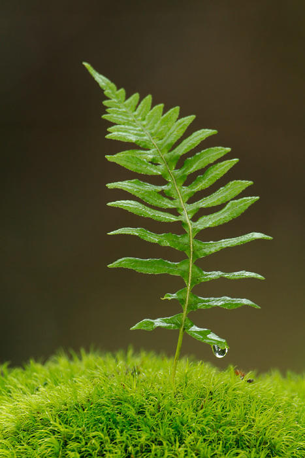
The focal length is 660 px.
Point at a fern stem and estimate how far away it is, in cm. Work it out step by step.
Position in the image: (190, 246)
Edges: (117, 101), (174, 383)
Size in the image = √((174 − 117)² + (383 − 101)²) = 288 px
True size ≈ 7.8 cm
Distance from the camera = focal length × true size / size in the image = 660 × 7.8 / 288 = 17.9 cm
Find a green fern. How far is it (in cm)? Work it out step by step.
Position in the image: (176, 196)
Edges: (89, 65), (220, 356)
Size in the image = √((220 − 89)² + (356 − 65)²) = 319 px
True size ≈ 8.6 cm
Distance from the camera = focal length × true size / size in the image = 660 × 8.6 / 319 = 17.8 cm
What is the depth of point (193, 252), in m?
0.180
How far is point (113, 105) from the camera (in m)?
0.184
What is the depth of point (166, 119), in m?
0.185
